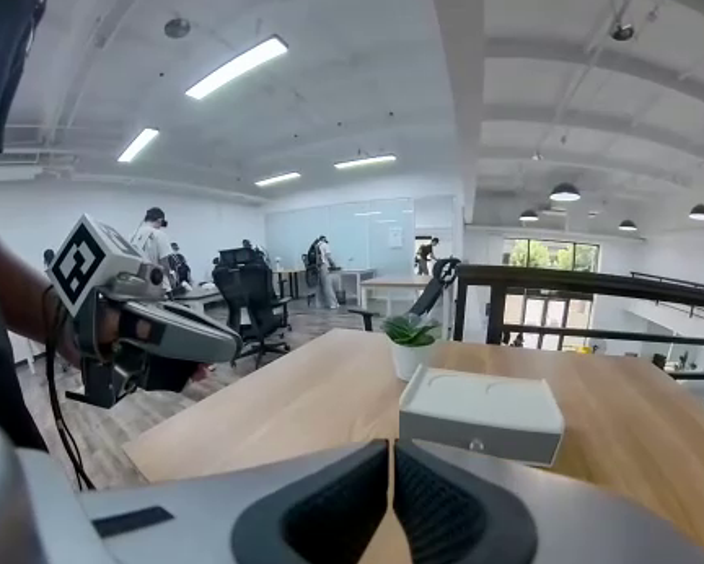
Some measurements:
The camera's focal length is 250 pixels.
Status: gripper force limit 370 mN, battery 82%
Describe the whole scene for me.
A gripper is held over a wooden table in a bright, open office with white walls and long ceiling lights. Another handheld device with a black and white marker cube is on the left, and several people are standing at tables in the background. A dark railing runs along the right side, with large windows beyond it.
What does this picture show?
It shows a wide-angle view from a gripper facing a wooden table in a large workspace where people are busy in the background.
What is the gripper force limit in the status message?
370 mN
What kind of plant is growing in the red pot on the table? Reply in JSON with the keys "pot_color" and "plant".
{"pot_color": "white, not red", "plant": "a small plant with pointed green leaves"}
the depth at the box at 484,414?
approximately 29 centimeters
